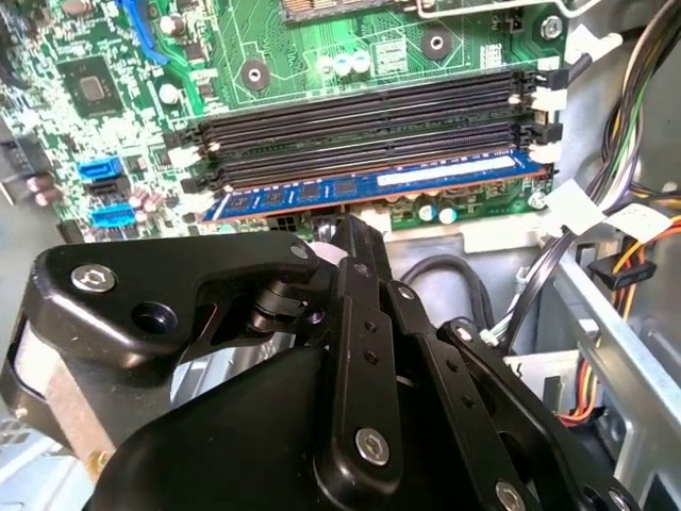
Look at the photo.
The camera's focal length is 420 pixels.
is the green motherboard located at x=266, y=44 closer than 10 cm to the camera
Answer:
No.
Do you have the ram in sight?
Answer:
Yes.
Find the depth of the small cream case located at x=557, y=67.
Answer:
I can't spot any small cream case.
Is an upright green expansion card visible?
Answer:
No.
